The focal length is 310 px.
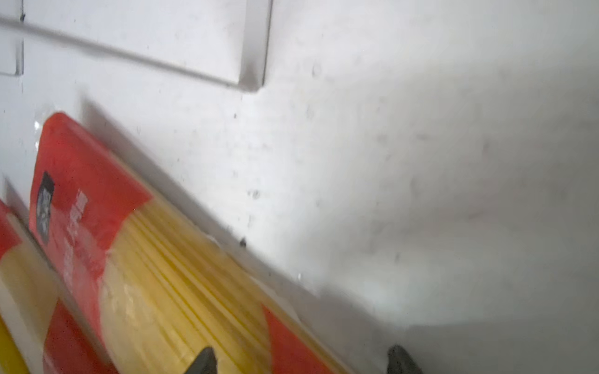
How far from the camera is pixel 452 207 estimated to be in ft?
0.280

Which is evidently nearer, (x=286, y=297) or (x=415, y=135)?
(x=415, y=135)

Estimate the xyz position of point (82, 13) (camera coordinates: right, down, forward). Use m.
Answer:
(-0.140, -0.105, 0.202)

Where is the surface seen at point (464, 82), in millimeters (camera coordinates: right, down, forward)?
(43, -26, 81)

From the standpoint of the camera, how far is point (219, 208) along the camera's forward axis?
137 millimetres

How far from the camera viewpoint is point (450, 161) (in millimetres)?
84

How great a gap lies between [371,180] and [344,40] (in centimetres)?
4.2

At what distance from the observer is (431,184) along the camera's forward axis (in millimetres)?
88

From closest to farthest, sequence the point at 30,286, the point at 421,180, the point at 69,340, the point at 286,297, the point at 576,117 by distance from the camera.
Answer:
the point at 576,117 → the point at 421,180 → the point at 286,297 → the point at 69,340 → the point at 30,286

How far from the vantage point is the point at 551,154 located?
0.237 ft

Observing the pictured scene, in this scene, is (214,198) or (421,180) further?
(214,198)

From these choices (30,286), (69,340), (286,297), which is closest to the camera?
(286,297)

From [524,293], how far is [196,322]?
10.2 cm

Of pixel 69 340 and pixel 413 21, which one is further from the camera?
pixel 69 340

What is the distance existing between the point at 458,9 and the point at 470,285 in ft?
0.224

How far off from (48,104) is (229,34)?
8.06 inches

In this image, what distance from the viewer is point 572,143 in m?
0.070

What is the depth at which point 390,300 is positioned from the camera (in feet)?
0.319

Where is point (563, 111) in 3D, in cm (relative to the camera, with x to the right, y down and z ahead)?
(6.0, -1.6, 7.0)

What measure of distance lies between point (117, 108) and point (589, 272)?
0.699 ft

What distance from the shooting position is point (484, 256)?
82 mm

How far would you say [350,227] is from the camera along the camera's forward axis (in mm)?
103

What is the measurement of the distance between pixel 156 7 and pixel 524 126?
16.3cm
